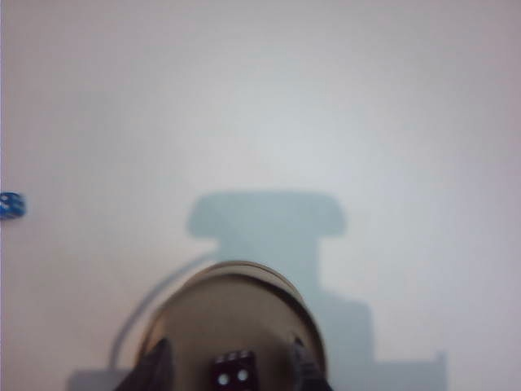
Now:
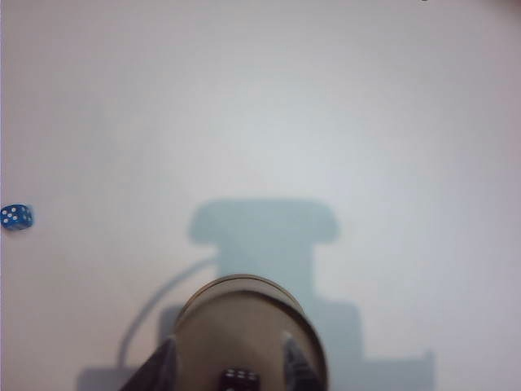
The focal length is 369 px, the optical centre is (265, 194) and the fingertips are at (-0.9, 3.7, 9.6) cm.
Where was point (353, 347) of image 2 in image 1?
[362, 347]
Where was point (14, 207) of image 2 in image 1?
[5, 195]
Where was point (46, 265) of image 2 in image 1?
[40, 257]
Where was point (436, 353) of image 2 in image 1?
[447, 354]
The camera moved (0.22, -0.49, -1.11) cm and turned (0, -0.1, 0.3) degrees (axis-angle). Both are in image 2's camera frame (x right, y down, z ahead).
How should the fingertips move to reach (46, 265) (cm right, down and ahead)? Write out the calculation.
In image 1: (40, 257)
Lens distortion: small
Without the rotation = (40, 257) rotated by (0, 0.1, -0.3) degrees = (41, 258)
Disparity in y = 258 - 265 = -7 px, too small to triangulate
Depth by eye ≈ 20.7 cm
Right of the camera ≈ -12.1 cm
Down from the camera ≈ 3.9 cm
From the fingertips = (right, down, depth) - fingertips = (-12.1, 3.9, 20.7) - (-0.9, 3.7, 9.6) = (-11.2, 0.2, 11.1) cm
Is that point where the fingertips would close? no
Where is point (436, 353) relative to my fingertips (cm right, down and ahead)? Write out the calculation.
In image 1: (447, 354)
Lens distortion: small
Without the rotation = (447, 354) rotated by (0, 0.1, -0.3) degrees = (449, 353)
Disparity in x = 449 - 436 = 13 px
Pixels from centre = 449 - 265 = 184 px
Depth = (focal length × move right - pixels from centre × move ahead) / disparity = (369 × 0.22 - 184 × (-1.11)) / 13 = (81.18 - (-204.24)) / 13 = 285.42 / 13 = 22.0 cm
Right of the camera = (x - centre x) × depth / focal length = (436 - 265) × 22.0 / 369 = 10.2 cm
Down from the camera = (y - centre y) × depth / focal length = (353 - 194) × 22.0 / 369 = 9.5 cm
From the fingertips = (right, down, depth) - fingertips = (10.2, 9.5, 22.0) - (-0.9, 3.7, 9.6) = (11.1, 5.8, 12.4) cm
Is that point where the fingertips would close? no
